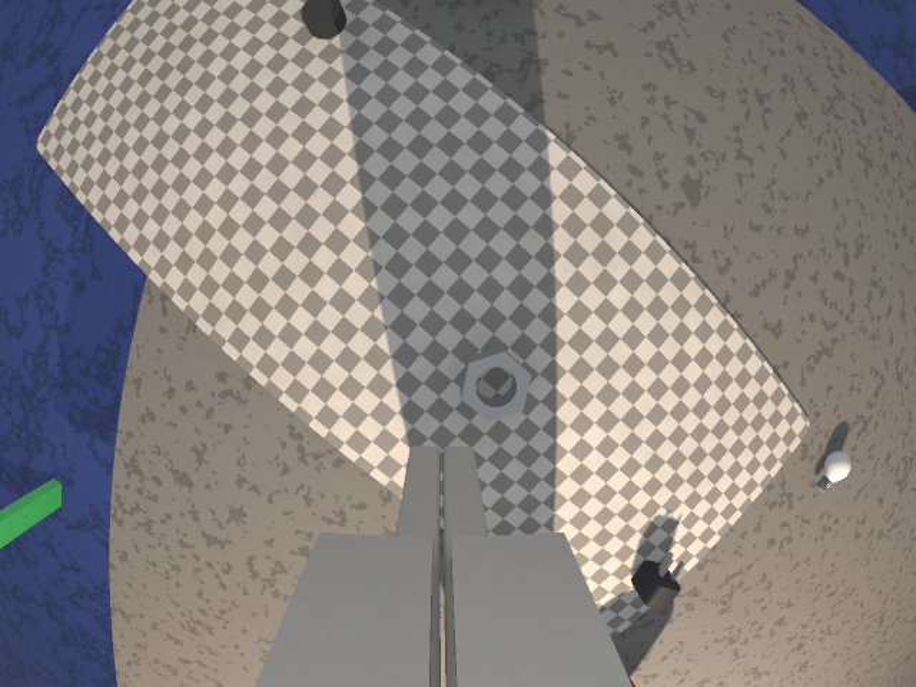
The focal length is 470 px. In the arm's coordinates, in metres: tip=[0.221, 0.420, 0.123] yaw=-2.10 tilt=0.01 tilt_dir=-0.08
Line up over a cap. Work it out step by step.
Cap: pixel (324, 17)
Where the gripper would land: (443, 358)
Gap right in the image ≈ -0.078 m
Gap up in the image ≈ 0.223 m
Image right, in the arm's axes = (cos(yaw), sin(yaw)) = (cos(-2.10), sin(-2.10)) = (-0.505, -0.863)
Image up, in the arm's axes = (-sin(yaw), cos(yaw)) = (0.863, -0.505)
Move = gap right × image right + gap up × image up = -0.078 × (-0.505, -0.863) + 0.223 × (0.863, -0.505) = (0.232, -0.045) m
Target = tip + move = (0.221, 0.420) + (0.232, -0.045) = (0.453, 0.375) m
Distance to move = √(0.232² + (-0.045)²) = 0.236 m
Lined up to begin with (within 0.02 m)? 0.236 ≥ 0.02, so no
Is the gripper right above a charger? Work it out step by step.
Charger: pixel (657, 583)
Where the gripper would land: (443, 358)
Gap right in the image ≈ 0.155 m
Gap up in the image ≈ -0.163 m
Image right, in the arm's axes = (cos(yaw), sin(yaw)) = (cos(-2.10), sin(-2.10)) = (-0.505, -0.863)
Image up, in the arm's axes = (-sin(yaw), cos(yaw)) = (0.863, -0.505)
Move = gap right × image right + gap up × image up = 0.155 × (-0.505, -0.863) + (-0.163) × (0.863, -0.505) = (-0.219, -0.051) m
Target = tip + move = (0.221, 0.420) + (-0.219, -0.051) = (0.002, 0.369) m
Distance to move = √((-0.219)² + (-0.051)²) = 0.225 m
Lined up (within 0.02 m)? 0.225 ≥ 0.02, so no
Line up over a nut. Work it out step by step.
Nut: pixel (504, 401)
Where the gripper would land: (443, 358)
Gap right in the image ≈ 0.037 m
Gap up in the image ≈ -0.024 m
Image right, in the arm's axes = (cos(yaw), sin(yaw)) = (cos(-2.10), sin(-2.10)) = (-0.505, -0.863)
Image up, in the arm's axes = (-sin(yaw), cos(yaw)) = (0.863, -0.505)
Move = gap right × image right + gap up × image up = 0.037 × (-0.505, -0.863) + (-0.024) × (0.863, -0.505) = (-0.039, -0.020) m
Target = tip + move = (0.221, 0.420) + (-0.039, -0.020) = (0.182, 0.400) m
Distance to move = √((-0.039)² + (-0.020)²) = 0.044 m
Lined up to begin with (within 0.02 m)? 0.044 ≥ 0.02, so no
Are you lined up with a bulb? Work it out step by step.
Bulb: pixel (835, 470)
Where the gripper would land: (443, 358)
Gap right in the image ≈ 0.335 m
Gap up in the image ≈ -0.097 m
Image right, in the arm's axes = (cos(yaw), sin(yaw)) = (cos(-2.10), sin(-2.10)) = (-0.505, -0.863)
Image up, in the arm's axes = (-sin(yaw), cos(yaw)) = (0.863, -0.505)
Move = gap right × image right + gap up × image up = 0.335 × (-0.505, -0.863) + (-0.097) × (0.863, -0.505) = (-0.253, -0.240) m
Target = tip + move = (0.221, 0.420) + (-0.253, -0.240) = (-0.032, 0.180) m
Distance to move = √((-0.253)² + (-0.240)²) = 0.349 m
Lined up (within 0.02 m)? 0.349 ≥ 0.02, so no
